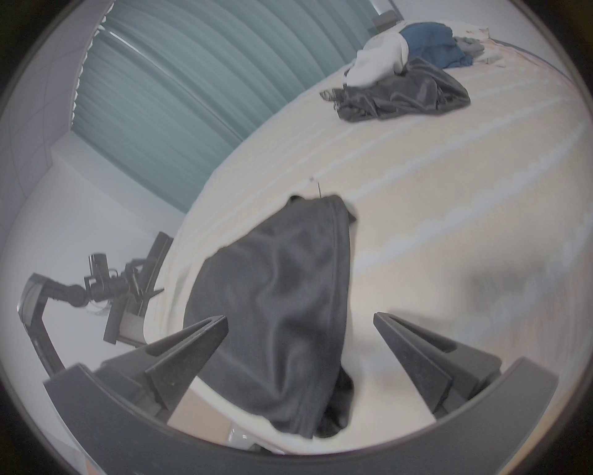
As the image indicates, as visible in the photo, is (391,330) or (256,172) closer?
(391,330)

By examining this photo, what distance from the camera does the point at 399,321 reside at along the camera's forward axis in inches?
2.87

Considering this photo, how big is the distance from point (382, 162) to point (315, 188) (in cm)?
9.7

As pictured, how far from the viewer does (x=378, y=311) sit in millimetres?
104

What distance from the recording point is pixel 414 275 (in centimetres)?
10.0

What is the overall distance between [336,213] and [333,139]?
19.0 cm

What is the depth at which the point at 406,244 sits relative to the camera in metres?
0.113

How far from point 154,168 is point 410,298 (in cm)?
260.8

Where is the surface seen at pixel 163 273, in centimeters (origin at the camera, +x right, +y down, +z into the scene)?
(-71.0, 18.9, 70.0)

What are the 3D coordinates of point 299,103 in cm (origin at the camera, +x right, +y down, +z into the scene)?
(1.9, -68.3, 66.6)

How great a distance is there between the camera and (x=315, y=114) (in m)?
0.406

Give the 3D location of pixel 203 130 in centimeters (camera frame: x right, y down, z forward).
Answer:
(-94.9, -110.7, 131.4)

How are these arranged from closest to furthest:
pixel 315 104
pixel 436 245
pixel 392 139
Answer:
pixel 436 245 → pixel 392 139 → pixel 315 104

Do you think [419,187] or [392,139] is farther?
[392,139]

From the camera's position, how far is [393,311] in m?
0.098

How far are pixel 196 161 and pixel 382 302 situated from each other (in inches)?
84.95

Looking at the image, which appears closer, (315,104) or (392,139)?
(392,139)

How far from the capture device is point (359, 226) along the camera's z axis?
0.493 ft

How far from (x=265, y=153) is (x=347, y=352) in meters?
0.551

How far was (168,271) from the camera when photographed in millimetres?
641

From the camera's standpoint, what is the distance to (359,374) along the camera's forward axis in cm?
8.7

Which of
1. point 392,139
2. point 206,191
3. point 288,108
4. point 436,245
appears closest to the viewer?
point 436,245

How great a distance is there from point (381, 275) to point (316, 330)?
2.74 inches
